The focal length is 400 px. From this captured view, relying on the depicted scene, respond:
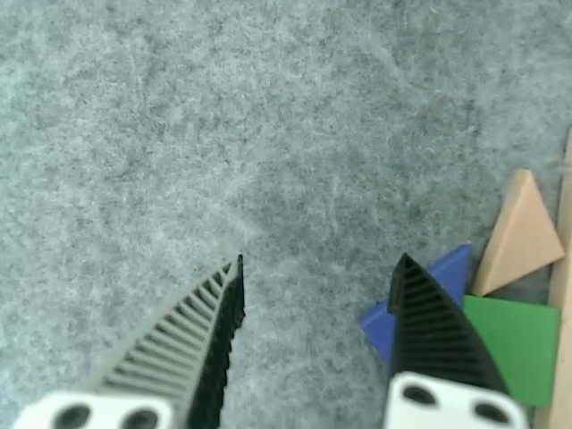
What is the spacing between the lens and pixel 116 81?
0.503ft

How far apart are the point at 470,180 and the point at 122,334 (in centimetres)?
14.4

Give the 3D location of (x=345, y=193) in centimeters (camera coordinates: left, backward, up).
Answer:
(-2.3, -15.3, 0.8)

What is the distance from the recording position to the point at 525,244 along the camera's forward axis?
14.4 centimetres

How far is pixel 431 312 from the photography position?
10.1cm

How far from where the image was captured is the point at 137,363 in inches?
3.37

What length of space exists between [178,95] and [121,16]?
37mm

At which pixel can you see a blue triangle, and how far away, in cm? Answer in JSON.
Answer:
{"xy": [454, 271], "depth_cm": 14.1}

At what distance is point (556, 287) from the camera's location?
14.8 centimetres

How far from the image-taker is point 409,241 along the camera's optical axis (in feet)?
0.50

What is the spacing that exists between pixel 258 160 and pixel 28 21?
10.4 centimetres

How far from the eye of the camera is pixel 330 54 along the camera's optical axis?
0.15 m

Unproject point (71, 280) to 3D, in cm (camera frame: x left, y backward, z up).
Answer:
(8.0, -15.3, -2.5)

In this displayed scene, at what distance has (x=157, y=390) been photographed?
78 mm

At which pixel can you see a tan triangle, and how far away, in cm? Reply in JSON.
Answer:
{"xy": [518, 237], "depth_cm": 14.3}

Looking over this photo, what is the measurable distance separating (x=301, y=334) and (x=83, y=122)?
4.50 inches
